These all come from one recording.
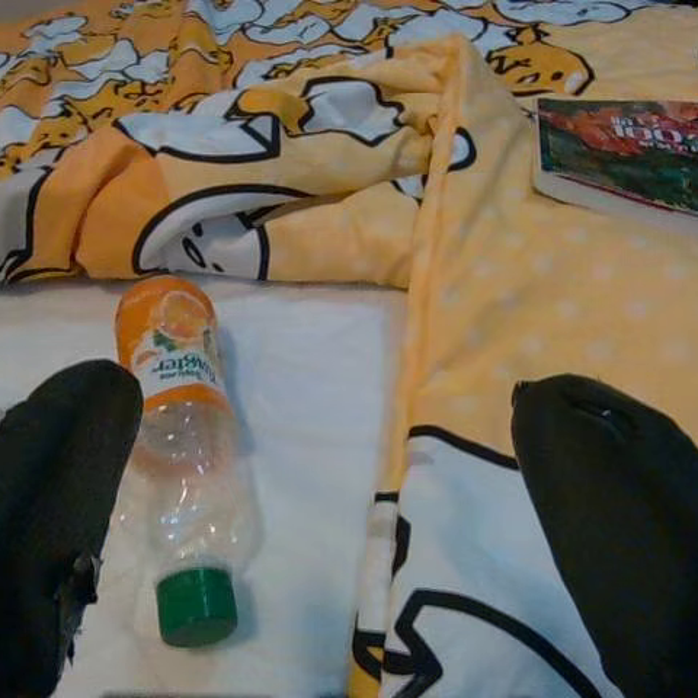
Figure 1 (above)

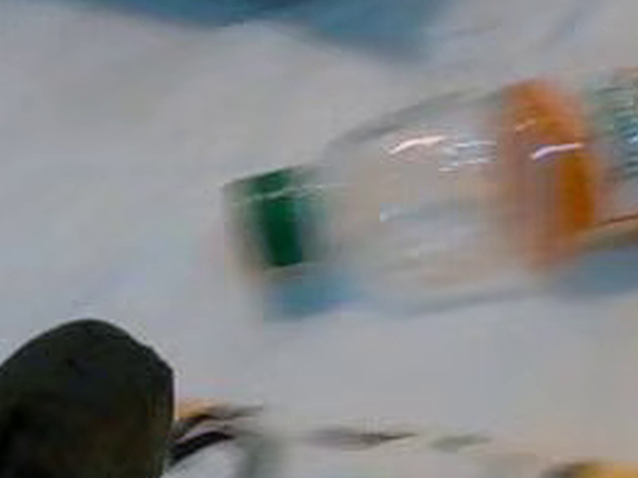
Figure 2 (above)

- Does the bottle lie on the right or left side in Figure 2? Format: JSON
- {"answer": "right"}
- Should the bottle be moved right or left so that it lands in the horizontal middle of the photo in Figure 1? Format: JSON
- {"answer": "right"}
